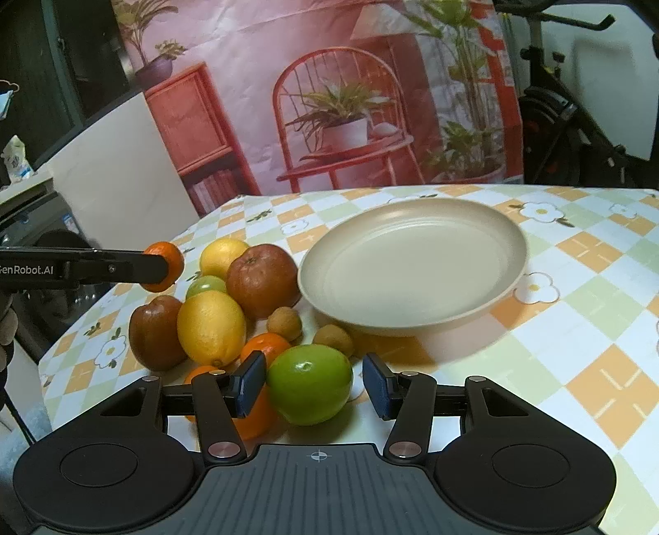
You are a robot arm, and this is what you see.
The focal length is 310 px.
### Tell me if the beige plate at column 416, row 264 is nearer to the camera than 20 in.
Yes.

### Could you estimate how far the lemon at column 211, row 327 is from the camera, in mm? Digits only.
212

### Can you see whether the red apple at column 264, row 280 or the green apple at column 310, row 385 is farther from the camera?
red apple

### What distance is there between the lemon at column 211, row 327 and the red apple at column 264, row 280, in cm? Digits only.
5.8

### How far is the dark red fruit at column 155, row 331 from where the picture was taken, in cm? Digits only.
22.7

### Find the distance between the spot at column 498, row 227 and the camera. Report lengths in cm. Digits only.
23.7

